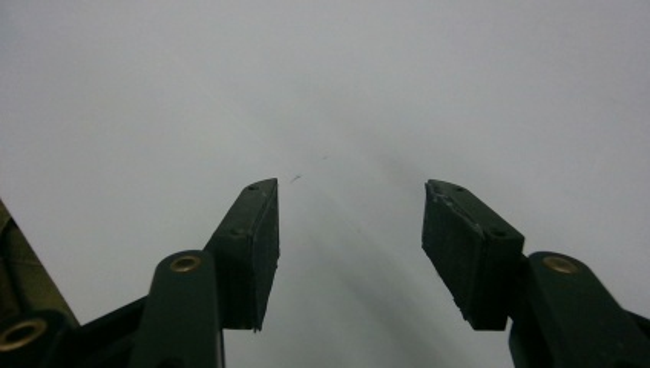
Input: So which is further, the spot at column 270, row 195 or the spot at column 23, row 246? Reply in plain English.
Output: The spot at column 23, row 246 sits farther back.
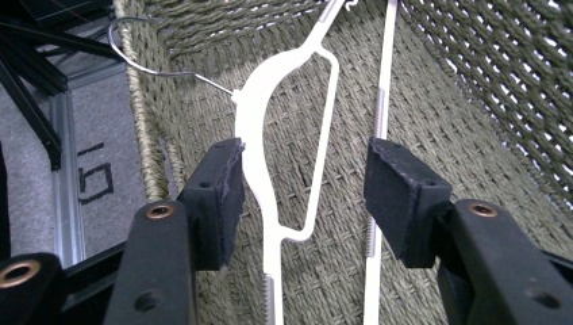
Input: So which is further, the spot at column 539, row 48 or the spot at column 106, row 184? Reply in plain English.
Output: The spot at column 106, row 184 sits farther back.
